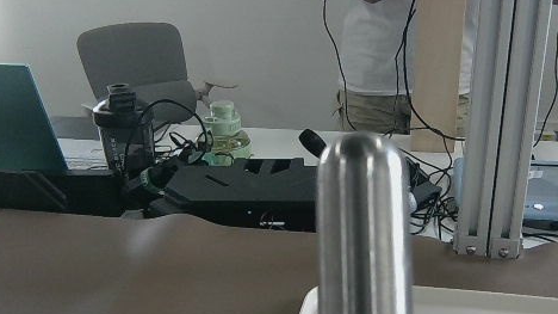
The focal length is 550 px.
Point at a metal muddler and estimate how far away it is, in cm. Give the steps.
Pixel: (361, 210)
Opposite edges: (318, 294), (410, 293)
Size in pixels = √((410 − 318)² + (294 − 293)²) = 92 px
Real size ≈ 1.7 cm
Distance from the camera = focal length × real size ÷ size in pixels = 550 × 1.7 ÷ 92 = 10.2 cm
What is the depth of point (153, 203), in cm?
69.7
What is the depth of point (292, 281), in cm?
54.4
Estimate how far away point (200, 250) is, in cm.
60.0
